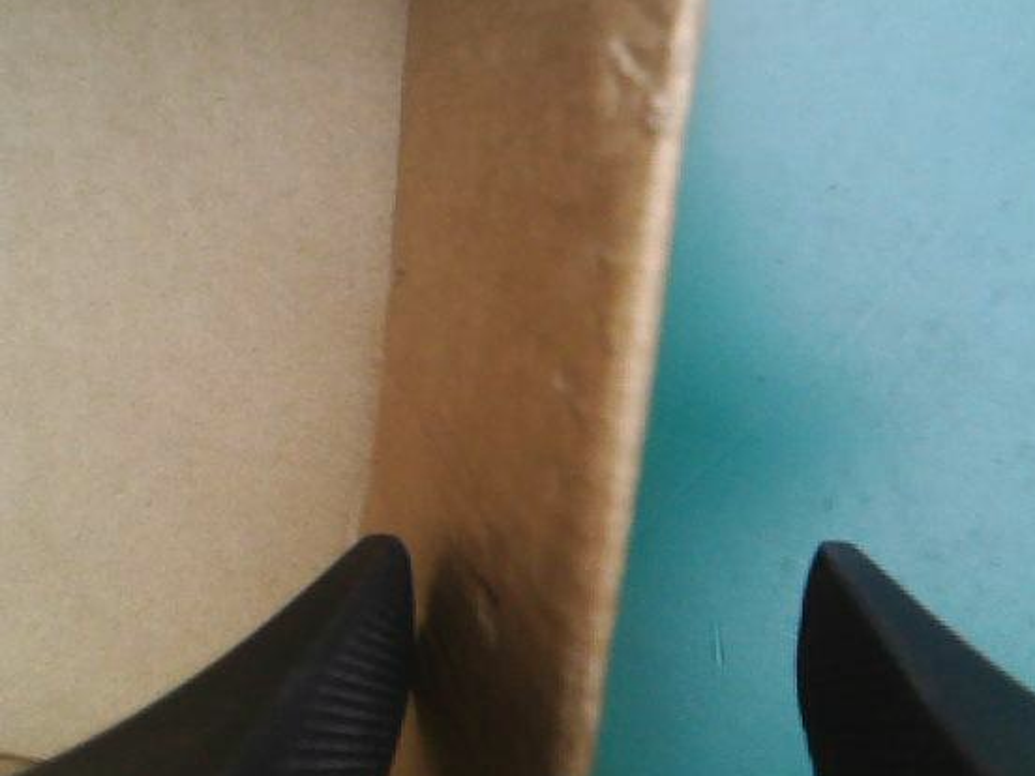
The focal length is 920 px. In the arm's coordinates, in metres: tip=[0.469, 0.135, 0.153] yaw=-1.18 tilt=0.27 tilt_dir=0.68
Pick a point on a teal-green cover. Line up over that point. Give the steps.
Teal-green cover: at (938, 237)
Going straight down, the gripper lands at: (627, 491)
Gap right in the picture ≈ 0.057 m
Gap up in the picture ≈ 0.052 m
Picture right, in the arm's axes = (cos(yaw), sin(yaw)) = (cos(-1.18), sin(-1.18)) = (0.381, -0.925)
Picture up, in the arm's axes = (-sin(yaw), cos(yaw)) = (0.925, 0.381)
Move = gap right · picture right + gap up · picture up = 0.057 · (0.381, -0.925) + 0.052 · (0.925, 0.381) = (0.070, -0.033) m
New position = tip + move = (0.469, 0.135) + (0.070, -0.033) = (0.539, 0.102) m
Distance to move = √(0.070² + (-0.033)²) = 0.077 m
Already lined up (within 0.02 m)? 0.077 ≥ 0.02, so no
